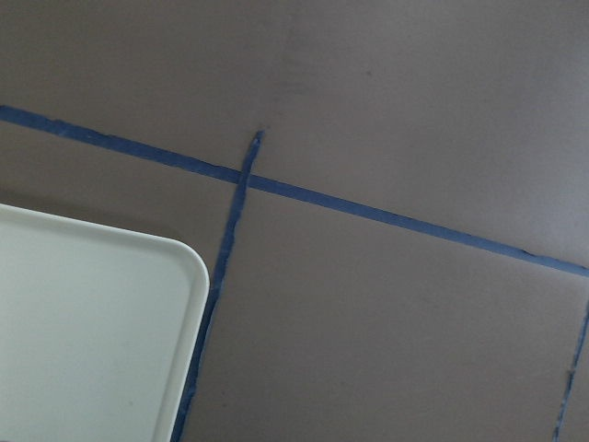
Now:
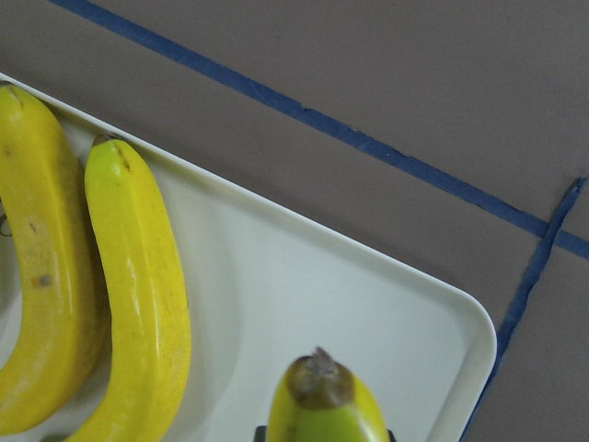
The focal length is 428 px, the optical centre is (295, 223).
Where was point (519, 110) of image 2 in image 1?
[197, 83]
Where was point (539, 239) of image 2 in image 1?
[235, 185]
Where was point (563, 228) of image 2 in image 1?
[252, 173]
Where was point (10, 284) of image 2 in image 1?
out of view
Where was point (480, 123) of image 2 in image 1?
[166, 98]
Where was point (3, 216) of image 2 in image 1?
out of view
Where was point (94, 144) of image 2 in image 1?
out of view
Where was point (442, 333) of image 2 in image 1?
[170, 275]
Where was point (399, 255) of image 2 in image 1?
[120, 220]
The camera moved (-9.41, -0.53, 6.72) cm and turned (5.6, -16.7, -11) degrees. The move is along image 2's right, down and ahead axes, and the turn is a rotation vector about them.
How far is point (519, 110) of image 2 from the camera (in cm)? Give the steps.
In image 1: (197, 83)
Lens distortion: small
Corrected for the turn = (197, 83) rotated by (-5.6, 16.7, 11) degrees = (347, 126)
Shift in x = 347 − 519 = -172 px
Pixels from centre = 347 − 295 = 52 px
Depth = (focal length × move right − pixels from centre × move ahead) ÷ shift = (428 × (-9.41) − 52 × 6.72) ÷ (-172) = (-4027.48 − 349.44) ÷ (-172) = -4376.92 ÷ (-172) = 25.4 cm
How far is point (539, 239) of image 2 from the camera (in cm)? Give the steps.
In image 1: (235, 185)
Lens distortion: small
Corrected for the turn = (235, 185) rotated by (-5.6, 16.7, 11) degrees = (364, 228)
Shift in x = 364 − 539 = -175 px
Pixels from centre = 364 − 295 = 69 px
Depth = (focal length × move right − pixels from centre × move ahead) ÷ shift = (428 × (-9.41) − 69 × 6.72) ÷ (-175) = (-4027.48 − 463.68) ÷ (-175) = -4491.16 ÷ (-175) = 25.7 cm
